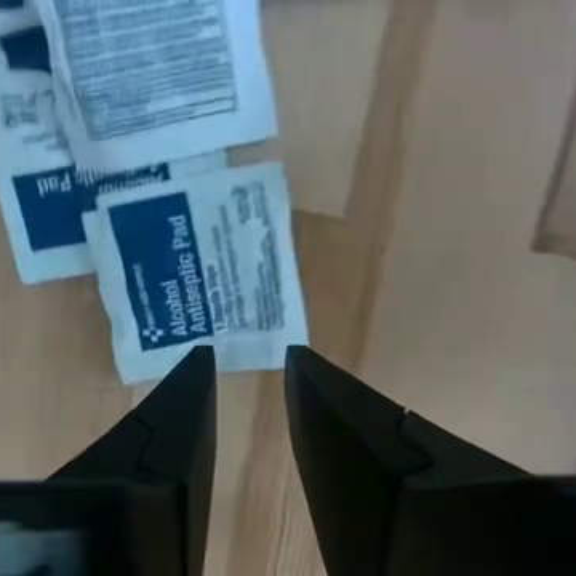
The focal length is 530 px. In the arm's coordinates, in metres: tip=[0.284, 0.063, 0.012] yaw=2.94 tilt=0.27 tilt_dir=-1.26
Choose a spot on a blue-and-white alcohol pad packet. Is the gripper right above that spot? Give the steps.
Blue-and-white alcohol pad packet: at (191, 272)
Spot straight below the gripper: (267, 352)
Error right in the picture ≈ -0.019 m
Error up in the picture ≈ 0.020 m
Picture right, in the arm's axes = (cos(yaw), sin(yaw)) = (cos(2.94), sin(2.94)) = (-0.980, 0.200)
Picture up, in the arm's axes = (-sin(yaw), cos(yaw)) = (-0.200, -0.980)
Move = error right · picture right + error up · picture up = -0.019 · (-0.980, 0.200) + 0.020 · (-0.200, -0.980) = (0.015, -0.023) m
Goal = tip + move = (0.284, 0.063) + (0.015, -0.023) = (0.299, 0.040) m
Distance to move = √(0.015² + (-0.023)²) = 0.027 m
Lined up (within 0.02 m)? 0.027 ≥ 0.02, so no
